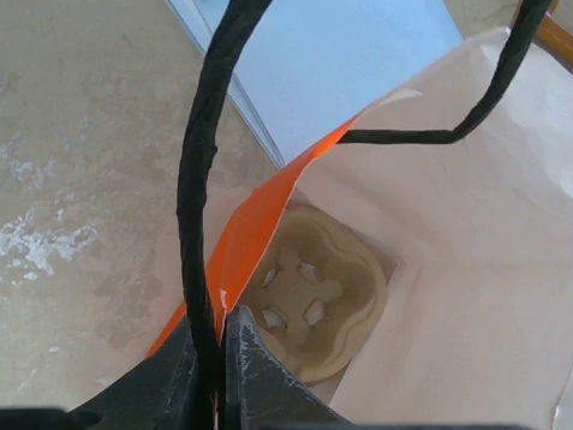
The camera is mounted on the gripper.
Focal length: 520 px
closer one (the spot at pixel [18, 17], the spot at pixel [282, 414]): the spot at pixel [282, 414]
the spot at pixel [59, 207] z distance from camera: 351 mm
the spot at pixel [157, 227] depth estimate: 374 mm
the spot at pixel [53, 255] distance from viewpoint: 346 mm
